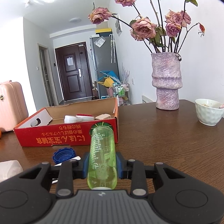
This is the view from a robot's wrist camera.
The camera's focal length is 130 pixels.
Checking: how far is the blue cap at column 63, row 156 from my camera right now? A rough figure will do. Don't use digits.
twenty-seven centimetres
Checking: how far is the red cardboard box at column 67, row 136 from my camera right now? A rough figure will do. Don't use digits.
thirty-one centimetres
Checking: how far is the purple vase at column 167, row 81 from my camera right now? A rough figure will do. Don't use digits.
forty-six centimetres
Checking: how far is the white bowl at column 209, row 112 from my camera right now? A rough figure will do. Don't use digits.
thirty-one centimetres
